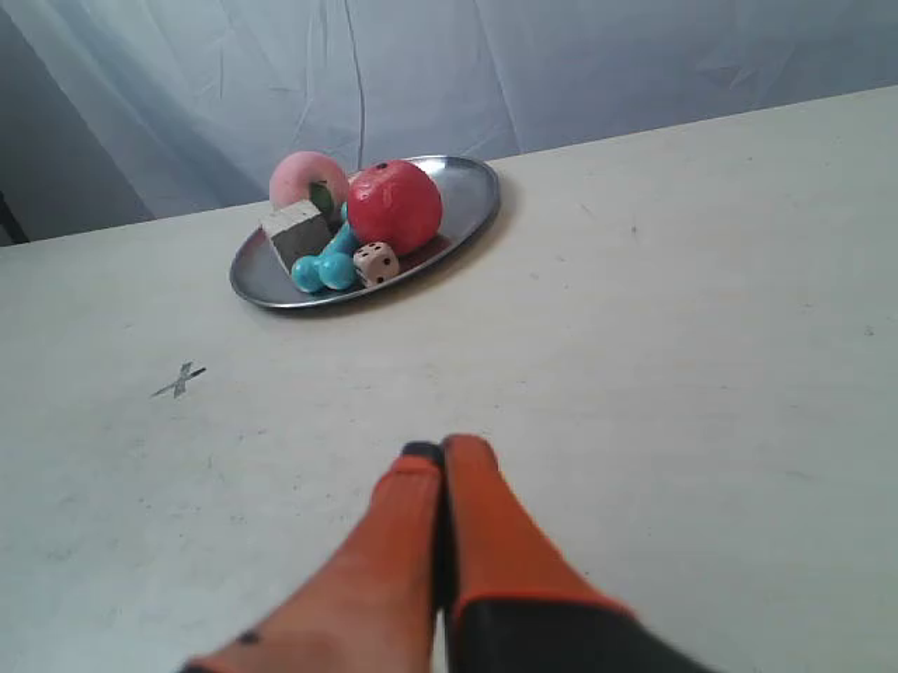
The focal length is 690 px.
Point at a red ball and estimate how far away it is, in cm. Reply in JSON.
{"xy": [394, 204], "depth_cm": 55.5}
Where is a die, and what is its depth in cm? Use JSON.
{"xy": [375, 260], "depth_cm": 53.9}
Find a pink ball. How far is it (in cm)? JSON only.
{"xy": [300, 168], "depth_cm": 65.6}
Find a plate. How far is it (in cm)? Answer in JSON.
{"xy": [466, 181], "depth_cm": 67.8}
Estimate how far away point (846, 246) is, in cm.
42.2
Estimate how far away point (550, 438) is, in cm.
36.8
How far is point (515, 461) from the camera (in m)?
0.36
